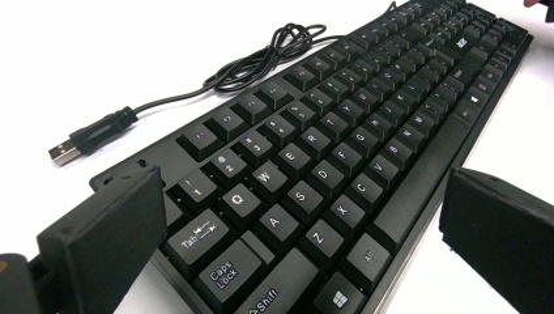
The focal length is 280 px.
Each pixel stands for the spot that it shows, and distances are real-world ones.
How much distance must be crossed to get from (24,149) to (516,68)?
0.411 metres

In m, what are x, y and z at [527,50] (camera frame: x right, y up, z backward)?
(0.265, 0.113, -0.299)

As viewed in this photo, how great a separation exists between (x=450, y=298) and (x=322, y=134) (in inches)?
4.15

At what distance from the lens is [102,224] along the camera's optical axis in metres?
0.062

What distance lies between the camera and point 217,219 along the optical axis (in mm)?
122

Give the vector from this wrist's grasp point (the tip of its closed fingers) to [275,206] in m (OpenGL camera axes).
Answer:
(-0.010, -0.015, -0.017)

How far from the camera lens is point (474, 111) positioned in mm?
205

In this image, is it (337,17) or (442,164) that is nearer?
(442,164)

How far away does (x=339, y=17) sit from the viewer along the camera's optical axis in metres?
0.298

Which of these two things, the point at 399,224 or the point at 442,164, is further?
the point at 442,164

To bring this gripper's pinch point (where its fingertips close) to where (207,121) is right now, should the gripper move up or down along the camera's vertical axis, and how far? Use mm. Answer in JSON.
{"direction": "up", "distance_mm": 27}

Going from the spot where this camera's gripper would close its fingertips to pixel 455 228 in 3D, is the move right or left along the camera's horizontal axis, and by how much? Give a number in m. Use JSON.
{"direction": "right", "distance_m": 0.040}

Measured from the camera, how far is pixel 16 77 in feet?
0.589

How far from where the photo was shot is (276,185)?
137mm

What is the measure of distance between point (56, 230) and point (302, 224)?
0.312 feet

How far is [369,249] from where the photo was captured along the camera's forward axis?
127mm

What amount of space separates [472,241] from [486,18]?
0.357 metres

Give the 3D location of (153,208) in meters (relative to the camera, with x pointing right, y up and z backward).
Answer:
(-0.035, -0.015, -0.081)

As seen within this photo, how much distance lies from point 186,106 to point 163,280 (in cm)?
11.0

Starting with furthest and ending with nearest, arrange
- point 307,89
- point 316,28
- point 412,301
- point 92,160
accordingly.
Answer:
point 316,28
point 307,89
point 92,160
point 412,301

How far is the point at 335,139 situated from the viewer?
166 millimetres

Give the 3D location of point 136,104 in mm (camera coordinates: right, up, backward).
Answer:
(-91, 34, -182)

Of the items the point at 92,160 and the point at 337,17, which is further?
the point at 337,17

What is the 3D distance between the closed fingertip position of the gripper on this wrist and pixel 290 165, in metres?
0.033

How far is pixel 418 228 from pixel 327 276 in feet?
0.186

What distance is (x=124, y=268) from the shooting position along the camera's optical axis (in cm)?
6.9

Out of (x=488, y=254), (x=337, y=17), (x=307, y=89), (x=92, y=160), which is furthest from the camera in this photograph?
(x=337, y=17)
